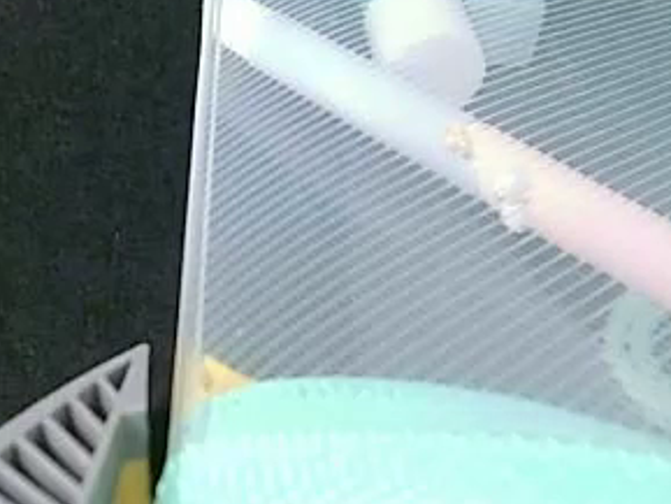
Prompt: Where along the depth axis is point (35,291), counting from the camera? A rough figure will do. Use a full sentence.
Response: Relative to the camera, point (35,291) sits at a depth of 10in.

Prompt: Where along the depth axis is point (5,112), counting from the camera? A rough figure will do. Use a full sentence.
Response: Relative to the camera, point (5,112) sits at a depth of 10in.

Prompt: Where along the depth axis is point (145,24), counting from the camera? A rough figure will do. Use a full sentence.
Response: Relative to the camera, point (145,24) sits at a depth of 10in.

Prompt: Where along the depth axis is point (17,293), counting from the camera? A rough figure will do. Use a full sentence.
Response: Relative to the camera, point (17,293) sits at a depth of 10in.

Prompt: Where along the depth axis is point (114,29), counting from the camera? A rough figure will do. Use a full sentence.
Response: Relative to the camera, point (114,29) sits at a depth of 10in.

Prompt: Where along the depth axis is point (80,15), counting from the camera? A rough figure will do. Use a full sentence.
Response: Relative to the camera, point (80,15) sits at a depth of 10in.

